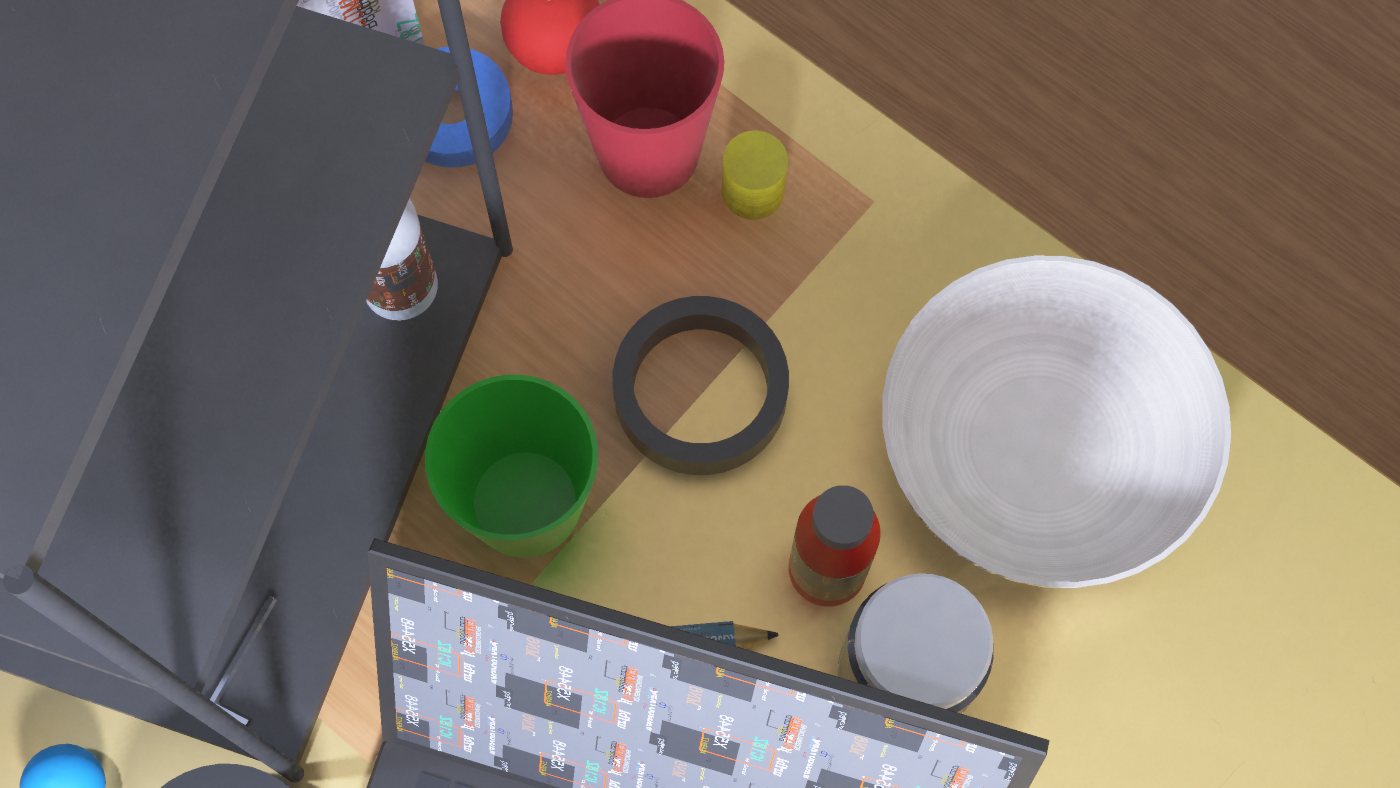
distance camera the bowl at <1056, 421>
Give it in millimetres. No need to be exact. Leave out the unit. 1098
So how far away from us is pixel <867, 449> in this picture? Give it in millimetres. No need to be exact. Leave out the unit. 1096
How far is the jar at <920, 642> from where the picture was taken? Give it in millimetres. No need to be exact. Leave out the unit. 964
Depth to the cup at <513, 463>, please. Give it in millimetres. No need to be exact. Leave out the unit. 1087
